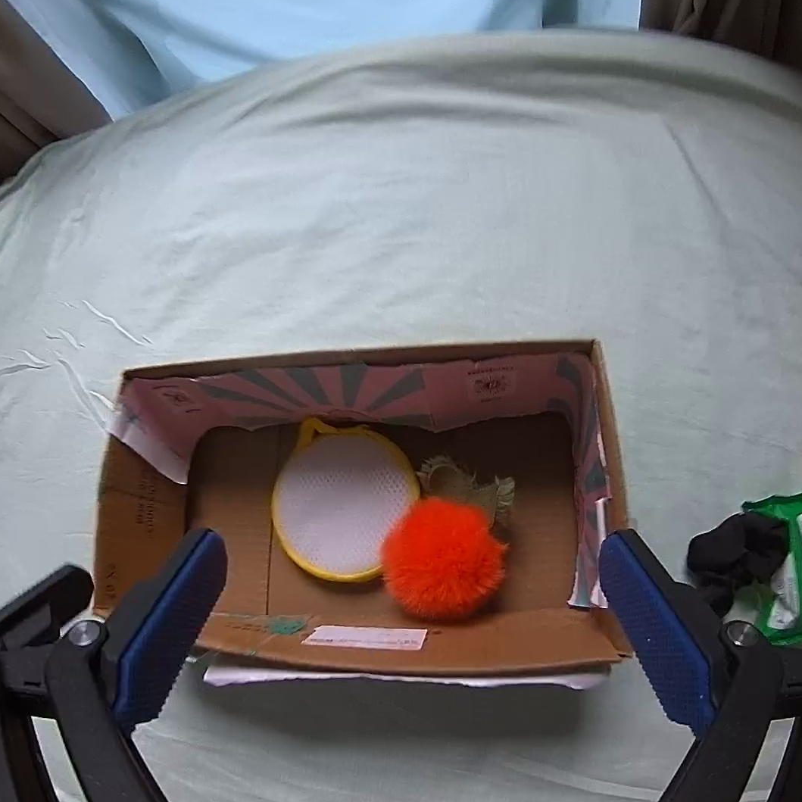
The physical width of the orange fluffy pompom comes out to 7 cm.
The orange fluffy pompom at (444, 566) and the cardboard box at (204, 436) sit about 22 cm from each other.
In camera coordinates, the orange fluffy pompom has a depth of 24 cm.
